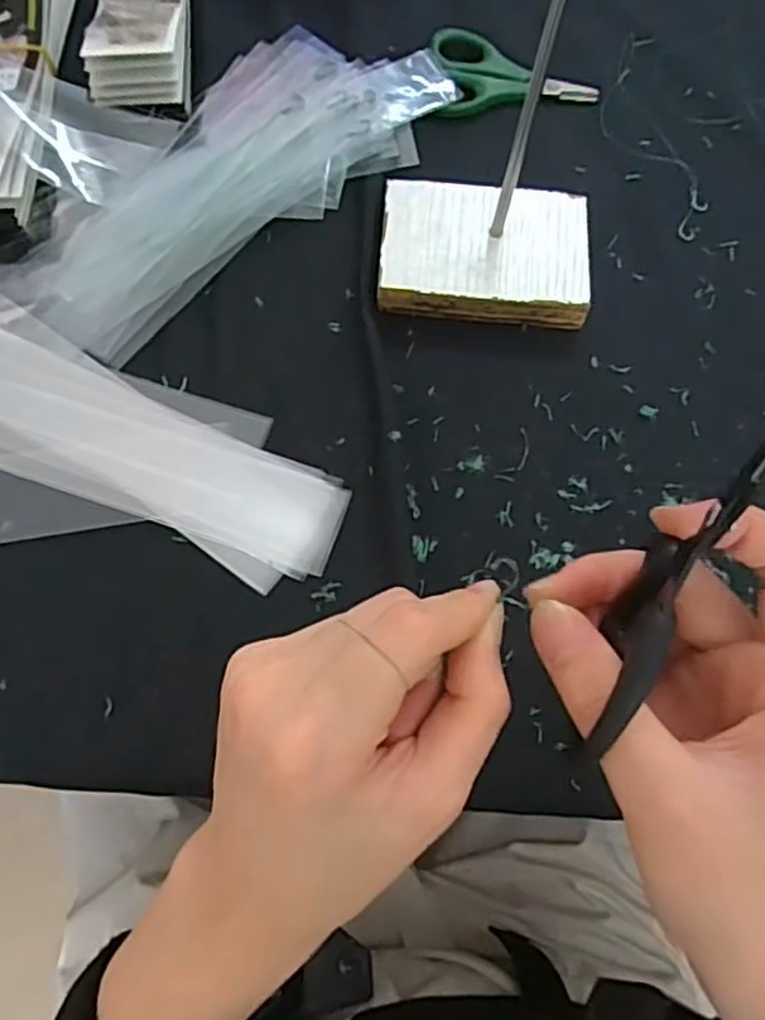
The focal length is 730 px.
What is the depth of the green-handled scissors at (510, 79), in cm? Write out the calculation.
Edges: (437, 112), (599, 97)
Physical size parallel to the image plane ≈ 9.3 cm
Size in the image = √((599 − 437)² + (112 − 97)²) = 163 px
Distance = focal length × physical size / size in the image = 730 × 9.3 / 163 = 41.7 cm
